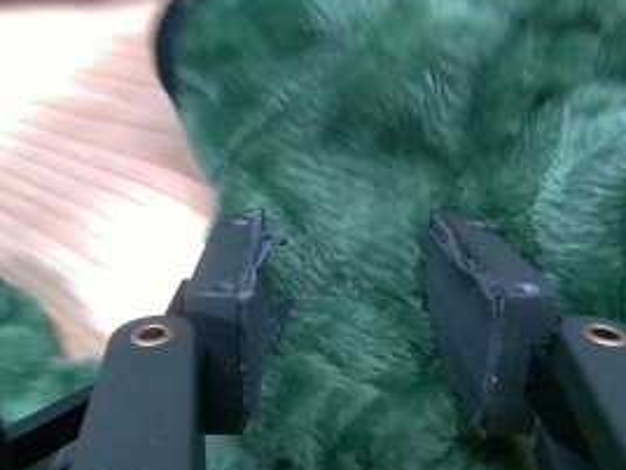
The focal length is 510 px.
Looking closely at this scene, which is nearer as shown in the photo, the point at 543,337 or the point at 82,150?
the point at 543,337

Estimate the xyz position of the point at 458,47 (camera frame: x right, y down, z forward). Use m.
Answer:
(0.036, -0.046, 0.123)

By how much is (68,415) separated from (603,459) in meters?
0.06

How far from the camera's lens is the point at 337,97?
13.0 centimetres

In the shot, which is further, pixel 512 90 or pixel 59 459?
pixel 512 90

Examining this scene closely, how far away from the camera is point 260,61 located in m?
0.14

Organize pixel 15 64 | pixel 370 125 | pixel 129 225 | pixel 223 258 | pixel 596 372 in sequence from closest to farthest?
1. pixel 596 372
2. pixel 223 258
3. pixel 370 125
4. pixel 129 225
5. pixel 15 64

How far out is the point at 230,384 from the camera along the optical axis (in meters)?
0.08

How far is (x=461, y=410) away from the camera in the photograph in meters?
0.09

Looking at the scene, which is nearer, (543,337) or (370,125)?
(543,337)

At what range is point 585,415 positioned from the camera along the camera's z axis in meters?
0.06

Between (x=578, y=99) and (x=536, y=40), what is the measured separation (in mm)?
17

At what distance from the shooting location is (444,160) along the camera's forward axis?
0.11m

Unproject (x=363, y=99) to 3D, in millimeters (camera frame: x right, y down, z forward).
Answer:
(13, -34, 127)

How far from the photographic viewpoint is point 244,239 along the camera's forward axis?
91mm

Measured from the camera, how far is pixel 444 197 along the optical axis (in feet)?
0.37

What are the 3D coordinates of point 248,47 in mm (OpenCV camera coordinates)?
(-18, -52, 138)

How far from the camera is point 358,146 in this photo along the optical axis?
0.388 ft

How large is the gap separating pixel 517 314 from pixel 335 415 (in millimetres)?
37

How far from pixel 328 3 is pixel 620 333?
91 mm

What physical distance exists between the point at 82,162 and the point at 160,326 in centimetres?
12.0

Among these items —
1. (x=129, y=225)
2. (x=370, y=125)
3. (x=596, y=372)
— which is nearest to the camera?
(x=596, y=372)
